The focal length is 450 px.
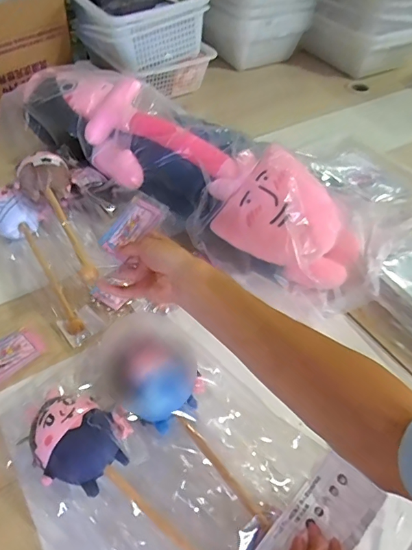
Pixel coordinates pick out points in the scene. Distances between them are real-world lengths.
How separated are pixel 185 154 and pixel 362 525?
0.54m

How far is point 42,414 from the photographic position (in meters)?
0.50

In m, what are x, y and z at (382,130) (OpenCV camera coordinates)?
(0.505, -0.413, 1.288)

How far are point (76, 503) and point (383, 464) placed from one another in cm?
32.4

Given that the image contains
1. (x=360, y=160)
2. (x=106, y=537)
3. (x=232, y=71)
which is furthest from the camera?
(x=232, y=71)

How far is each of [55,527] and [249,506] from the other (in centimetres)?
21.1

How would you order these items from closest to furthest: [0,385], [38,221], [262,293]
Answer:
[0,385], [262,293], [38,221]

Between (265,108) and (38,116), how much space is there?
0.77 m

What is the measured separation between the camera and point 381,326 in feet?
2.21

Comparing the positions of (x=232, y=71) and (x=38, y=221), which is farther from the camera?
(x=232, y=71)

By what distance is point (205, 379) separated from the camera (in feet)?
1.93

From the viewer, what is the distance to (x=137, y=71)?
1.06m

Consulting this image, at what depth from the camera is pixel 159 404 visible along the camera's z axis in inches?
21.04

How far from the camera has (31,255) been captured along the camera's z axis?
746 millimetres

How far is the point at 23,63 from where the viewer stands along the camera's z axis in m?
1.05

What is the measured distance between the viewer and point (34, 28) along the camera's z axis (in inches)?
40.05

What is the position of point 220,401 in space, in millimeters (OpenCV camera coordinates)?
(18, 162, 579)

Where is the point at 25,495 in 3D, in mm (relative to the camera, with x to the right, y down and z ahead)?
(-202, 246, 502)

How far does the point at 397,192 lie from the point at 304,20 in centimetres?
75.9

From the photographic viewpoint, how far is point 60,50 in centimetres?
108.2

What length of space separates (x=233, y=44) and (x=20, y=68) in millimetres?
603

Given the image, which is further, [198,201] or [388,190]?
[388,190]

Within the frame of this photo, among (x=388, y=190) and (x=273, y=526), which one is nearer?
(x=273, y=526)
